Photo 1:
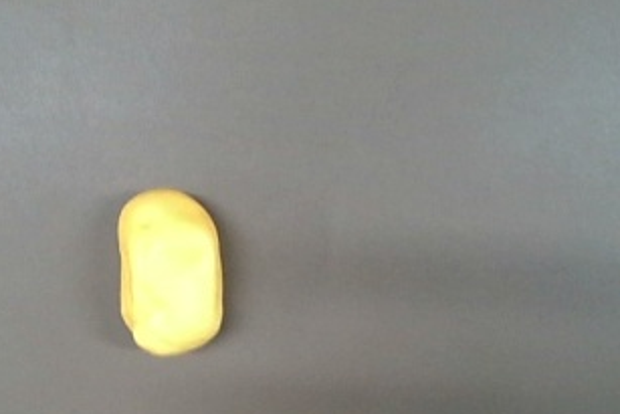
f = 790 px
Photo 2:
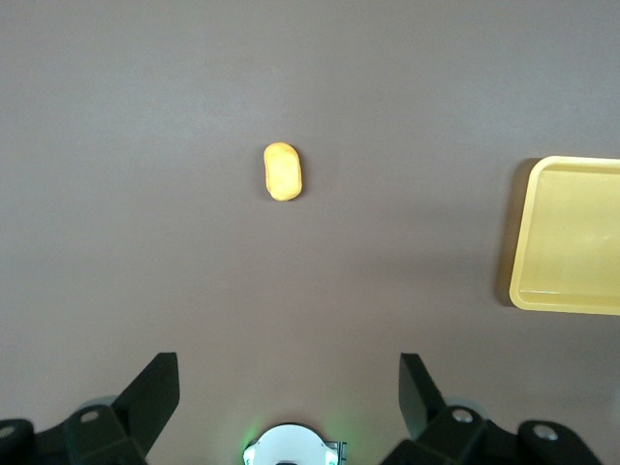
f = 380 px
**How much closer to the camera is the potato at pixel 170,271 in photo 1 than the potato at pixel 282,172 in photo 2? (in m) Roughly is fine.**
0.17 m

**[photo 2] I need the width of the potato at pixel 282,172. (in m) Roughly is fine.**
0.06 m

